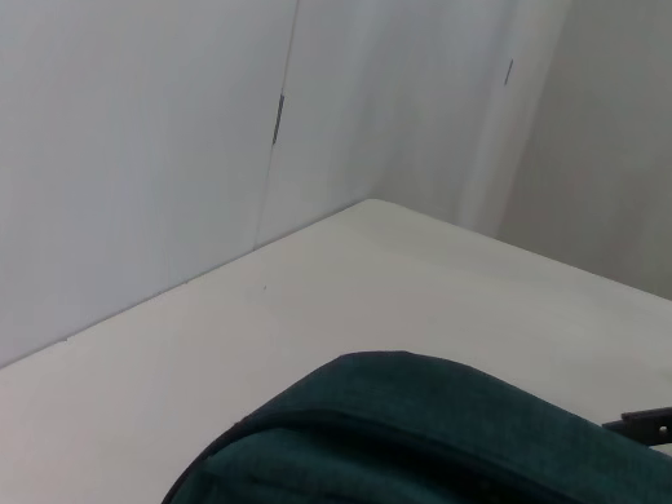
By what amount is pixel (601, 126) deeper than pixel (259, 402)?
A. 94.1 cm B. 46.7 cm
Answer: A
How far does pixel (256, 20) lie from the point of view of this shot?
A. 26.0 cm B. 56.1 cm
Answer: B
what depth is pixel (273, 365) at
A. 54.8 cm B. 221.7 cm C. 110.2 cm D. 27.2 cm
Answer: A
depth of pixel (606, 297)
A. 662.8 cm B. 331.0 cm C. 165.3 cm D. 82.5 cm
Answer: D
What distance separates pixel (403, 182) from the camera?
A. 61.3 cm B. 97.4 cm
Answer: B
